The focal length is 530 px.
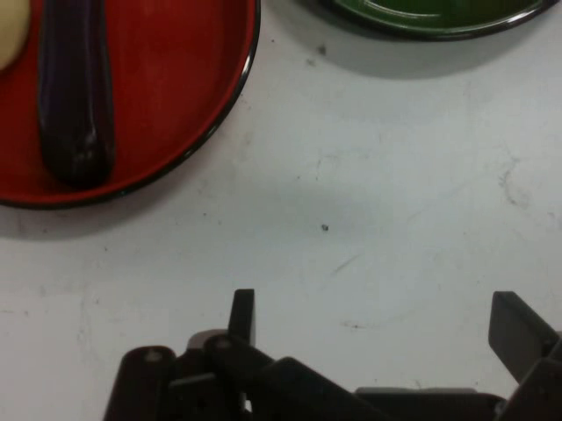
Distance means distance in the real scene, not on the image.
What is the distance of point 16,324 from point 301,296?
17.1cm

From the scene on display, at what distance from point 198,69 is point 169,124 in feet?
0.14

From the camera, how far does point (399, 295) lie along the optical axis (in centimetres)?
31.3

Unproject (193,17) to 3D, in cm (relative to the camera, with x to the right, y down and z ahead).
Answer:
(-5.9, -13.0, 35.9)

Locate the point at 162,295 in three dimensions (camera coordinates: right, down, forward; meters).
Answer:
(-0.071, 0.051, 0.320)

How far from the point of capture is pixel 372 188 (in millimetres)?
328

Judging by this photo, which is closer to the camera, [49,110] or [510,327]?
[510,327]

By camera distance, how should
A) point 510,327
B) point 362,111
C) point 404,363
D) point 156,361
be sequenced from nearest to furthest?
point 156,361 < point 510,327 < point 404,363 < point 362,111

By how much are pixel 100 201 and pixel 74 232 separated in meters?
0.04

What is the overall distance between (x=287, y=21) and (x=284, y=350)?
21.3 centimetres

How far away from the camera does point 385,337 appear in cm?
30.8

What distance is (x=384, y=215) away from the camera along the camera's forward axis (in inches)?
12.74

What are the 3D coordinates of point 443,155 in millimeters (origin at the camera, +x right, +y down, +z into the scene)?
(100, -34, 330)

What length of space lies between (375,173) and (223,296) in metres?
0.12

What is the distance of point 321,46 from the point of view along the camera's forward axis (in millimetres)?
351

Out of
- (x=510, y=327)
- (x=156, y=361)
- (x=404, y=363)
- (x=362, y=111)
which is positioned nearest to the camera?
(x=156, y=361)

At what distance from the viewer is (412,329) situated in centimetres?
30.9

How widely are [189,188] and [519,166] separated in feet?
0.67

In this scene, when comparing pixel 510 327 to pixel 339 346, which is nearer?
pixel 510 327

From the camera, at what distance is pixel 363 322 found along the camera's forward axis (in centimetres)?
31.1

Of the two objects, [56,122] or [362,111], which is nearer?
[56,122]

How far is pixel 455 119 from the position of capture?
0.34 m

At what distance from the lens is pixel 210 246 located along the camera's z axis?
32.5 cm
